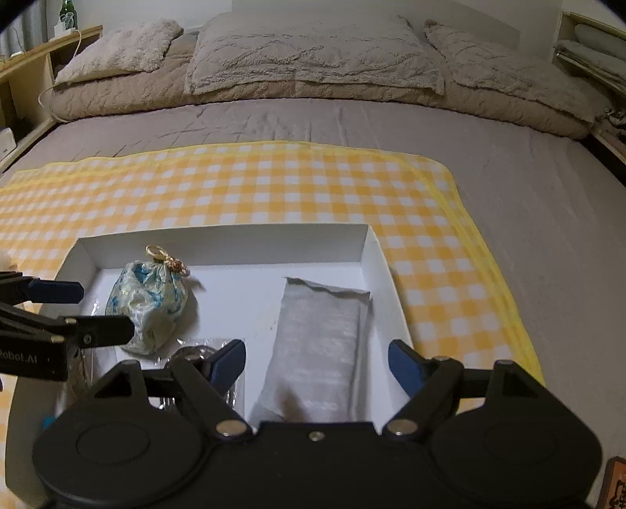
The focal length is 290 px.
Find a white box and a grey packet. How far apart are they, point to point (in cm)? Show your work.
White box: at (240, 266), depth ≈ 28.6 cm
Grey packet: at (312, 373), depth ≈ 19.7 cm
Offset in the image plane ≈ 10.8 cm
Depth offset = 28.6 - 19.7 = 8.9 cm
Distance = √(offset in the image plane² + depth offset²) = √(10.8² + 8.9²) = 14.0 cm
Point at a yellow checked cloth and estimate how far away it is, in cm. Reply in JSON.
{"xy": [457, 301], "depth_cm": 28.0}
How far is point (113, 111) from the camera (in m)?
0.57
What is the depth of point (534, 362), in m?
0.23
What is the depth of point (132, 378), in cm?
7.0
